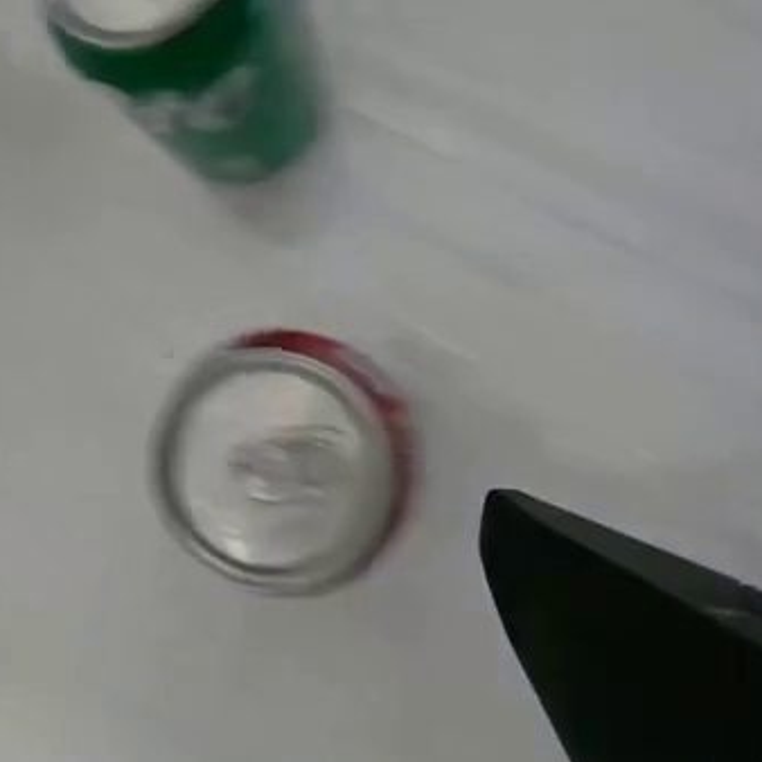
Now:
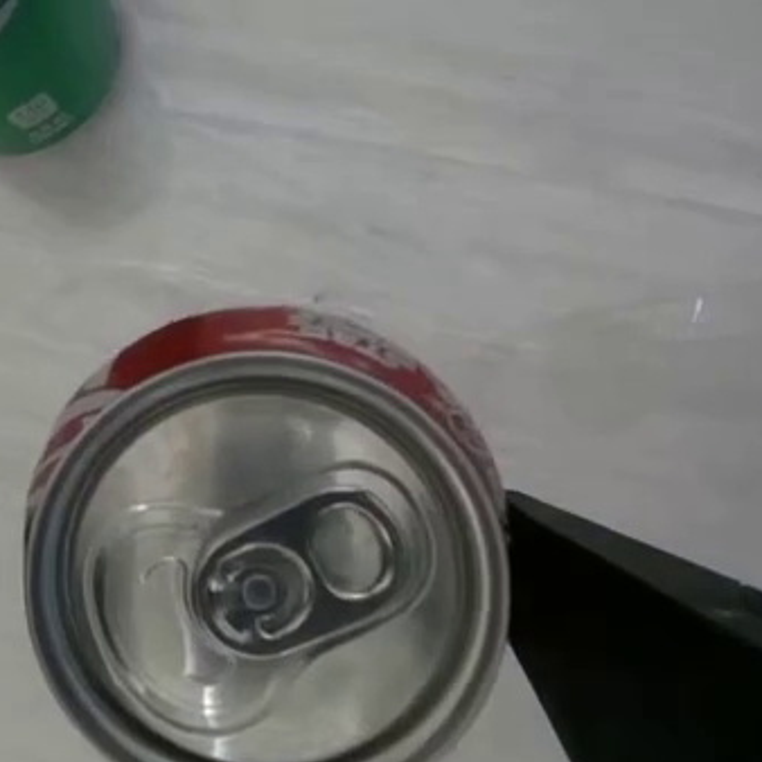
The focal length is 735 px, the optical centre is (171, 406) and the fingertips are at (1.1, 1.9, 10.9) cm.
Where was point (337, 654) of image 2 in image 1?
[298, 515]
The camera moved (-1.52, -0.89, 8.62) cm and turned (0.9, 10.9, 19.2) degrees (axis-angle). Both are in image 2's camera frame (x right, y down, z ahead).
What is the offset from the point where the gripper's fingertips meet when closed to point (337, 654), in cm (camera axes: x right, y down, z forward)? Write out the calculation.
In image 1: (298, 515)
Lens distortion: small
With the camera's turn undone = (298, 515) rotated by (-0.9, -10.9, -19.2) degrees = (190, 500)
Disparity in y = 500 - 654 = -154 px
Pixels from centre = 500 - 406 = 94 px
Depth = (focal length × move down - pixels from centre × move ahead) / disparity = (735 × (-0.89) - 94 × 8.62) / (-154) = (-654.15 - 810.28) / (-154) = -1464.43 / (-154) = 9.5 cm
Right of the camera = (x - centre x) × depth / focal length = (337 - 171) × 9.5 / 735 = 2.1 cm
Down from the camera = (y - centre y) × depth / focal length = (654 - 406) × 9.5 / 735 = 3.2 cm
From the fingertips = (right, down, depth) - fingertips = (2.1, 3.2, 9.5) - (1.1, 1.9, 10.9) = (1.0, 1.3, -1.4) cm
Would closing now pinch that exact spot? yes
